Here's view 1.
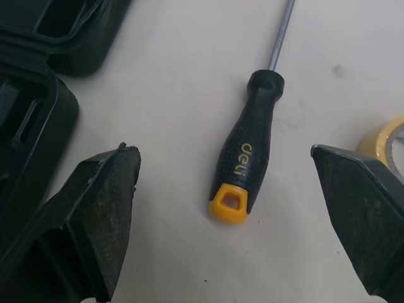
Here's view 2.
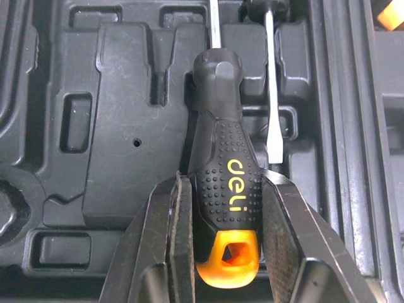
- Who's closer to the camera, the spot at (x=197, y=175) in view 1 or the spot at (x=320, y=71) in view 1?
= spot at (x=197, y=175) in view 1
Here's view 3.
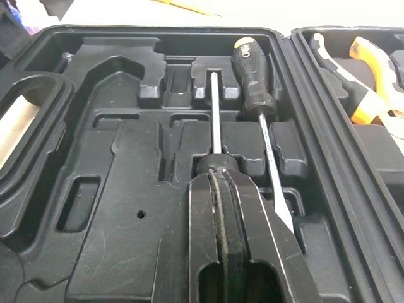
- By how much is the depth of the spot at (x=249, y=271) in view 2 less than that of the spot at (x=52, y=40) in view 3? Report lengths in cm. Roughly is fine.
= 12
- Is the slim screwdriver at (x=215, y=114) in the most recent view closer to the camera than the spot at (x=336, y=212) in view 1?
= no
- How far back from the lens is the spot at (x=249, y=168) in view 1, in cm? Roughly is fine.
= 12
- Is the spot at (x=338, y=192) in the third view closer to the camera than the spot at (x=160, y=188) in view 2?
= no
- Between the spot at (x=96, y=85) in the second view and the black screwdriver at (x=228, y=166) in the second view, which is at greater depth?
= spot at (x=96, y=85) in the second view
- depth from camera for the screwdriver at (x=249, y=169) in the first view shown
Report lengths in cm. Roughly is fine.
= 12
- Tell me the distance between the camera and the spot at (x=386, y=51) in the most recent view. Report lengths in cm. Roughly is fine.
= 20
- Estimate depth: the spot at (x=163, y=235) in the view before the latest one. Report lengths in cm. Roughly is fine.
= 6
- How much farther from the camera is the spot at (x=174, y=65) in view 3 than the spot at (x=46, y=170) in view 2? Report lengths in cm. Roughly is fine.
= 8
